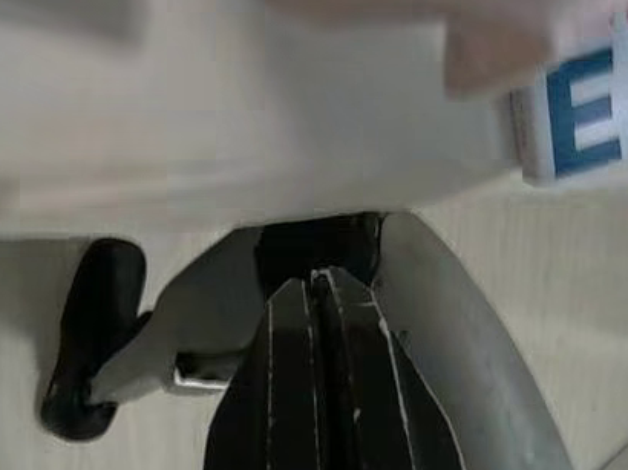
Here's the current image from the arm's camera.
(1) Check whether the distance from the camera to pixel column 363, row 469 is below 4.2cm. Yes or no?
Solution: no
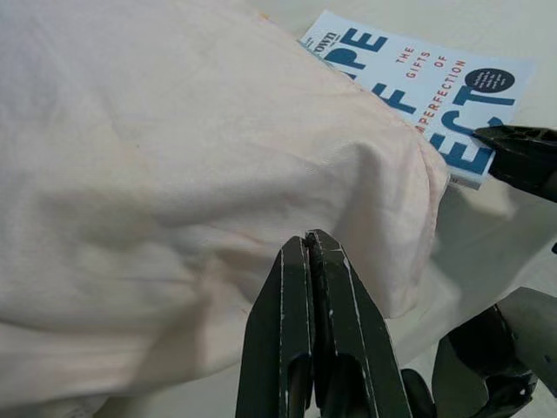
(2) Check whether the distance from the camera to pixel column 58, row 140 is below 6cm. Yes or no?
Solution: no
